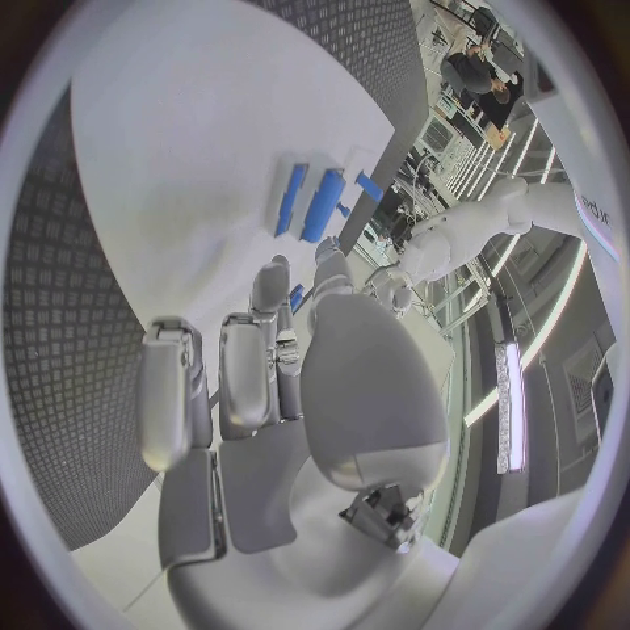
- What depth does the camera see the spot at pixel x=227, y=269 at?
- Around 0.139 meters
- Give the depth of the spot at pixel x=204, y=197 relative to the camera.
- Around 0.079 meters
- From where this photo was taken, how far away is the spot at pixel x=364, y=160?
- Around 0.221 meters
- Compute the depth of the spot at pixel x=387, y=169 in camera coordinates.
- Around 0.392 meters
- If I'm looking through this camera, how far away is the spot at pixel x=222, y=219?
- Around 0.101 meters
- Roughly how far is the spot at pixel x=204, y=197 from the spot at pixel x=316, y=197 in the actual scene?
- Around 0.101 meters
